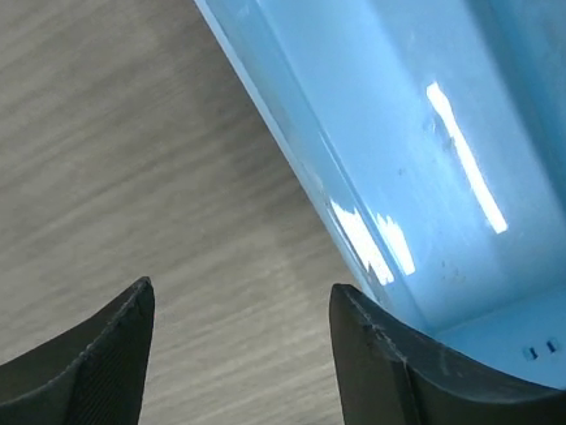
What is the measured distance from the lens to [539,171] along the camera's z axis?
0.190m

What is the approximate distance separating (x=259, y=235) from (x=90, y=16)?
10.8cm

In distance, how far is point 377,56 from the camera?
0.606ft

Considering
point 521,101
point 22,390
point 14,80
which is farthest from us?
point 14,80

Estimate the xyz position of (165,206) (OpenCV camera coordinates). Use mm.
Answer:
(-49, -2, 211)

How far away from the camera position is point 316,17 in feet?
0.601

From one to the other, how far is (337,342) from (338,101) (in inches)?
3.64

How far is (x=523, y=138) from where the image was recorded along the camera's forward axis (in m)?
0.188

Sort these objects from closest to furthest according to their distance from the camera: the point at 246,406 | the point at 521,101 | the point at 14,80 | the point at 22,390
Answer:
1. the point at 22,390
2. the point at 521,101
3. the point at 14,80
4. the point at 246,406

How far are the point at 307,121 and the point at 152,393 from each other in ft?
0.478

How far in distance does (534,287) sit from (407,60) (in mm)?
100

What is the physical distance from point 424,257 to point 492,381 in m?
0.128

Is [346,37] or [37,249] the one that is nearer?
[346,37]

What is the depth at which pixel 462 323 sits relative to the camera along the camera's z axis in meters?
0.207

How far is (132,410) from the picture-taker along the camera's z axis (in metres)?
0.116

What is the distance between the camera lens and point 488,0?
17.5 centimetres

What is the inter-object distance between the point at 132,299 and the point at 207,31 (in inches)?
4.43

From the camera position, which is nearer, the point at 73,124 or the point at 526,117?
the point at 526,117

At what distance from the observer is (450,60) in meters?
0.184

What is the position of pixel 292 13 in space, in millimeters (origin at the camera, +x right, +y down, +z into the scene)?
(3, -71, 184)

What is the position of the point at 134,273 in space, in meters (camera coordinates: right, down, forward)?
(-0.065, 0.027, 0.221)

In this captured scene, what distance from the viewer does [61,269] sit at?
0.225 metres

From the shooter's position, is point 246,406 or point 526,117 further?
point 246,406
